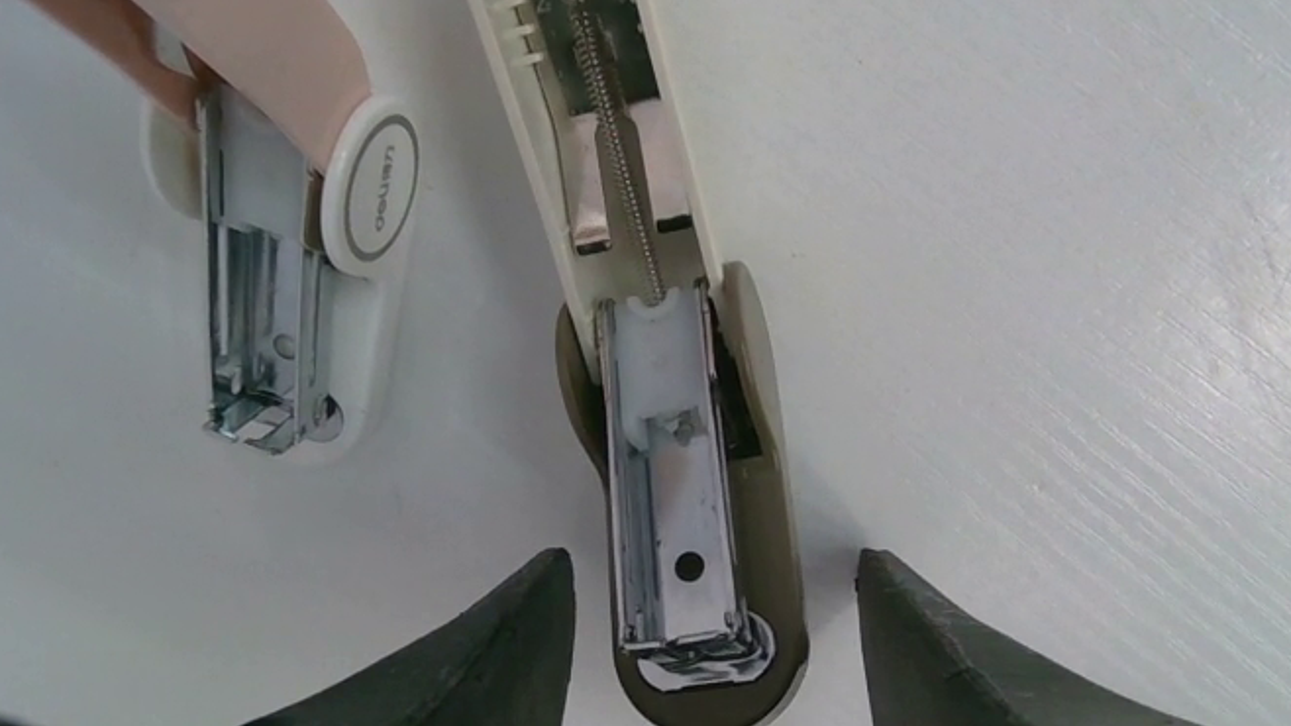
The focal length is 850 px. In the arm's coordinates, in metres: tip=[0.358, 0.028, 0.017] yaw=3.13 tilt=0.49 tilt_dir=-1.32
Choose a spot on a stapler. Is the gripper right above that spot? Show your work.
Stapler: pixel (277, 179)
Going straight down, the gripper lands at: (714, 568)
Offset right in the picture ≈ -0.057 m
Offset up in the picture ≈ 0.066 m
Picture right, in the arm's axes = (cos(yaw), sin(yaw)) = (cos(3.13), sin(3.13)) = (-1.000, 0.012)
Picture up, in the arm's axes = (-sin(yaw), cos(yaw)) = (-0.012, -1.000)
Move = offset right × picture right + offset up × picture up = -0.057 × (-1.000, 0.012) + 0.066 × (-0.012, -1.000) = (0.056, -0.067) m
New position = tip + move = (0.358, 0.028) + (0.056, -0.067) = (0.414, -0.039) m
Length of the move = √(0.056² + (-0.067)²) = 0.087 m
Lined up (within 0.02 m)? 0.087 ≥ 0.02, so no
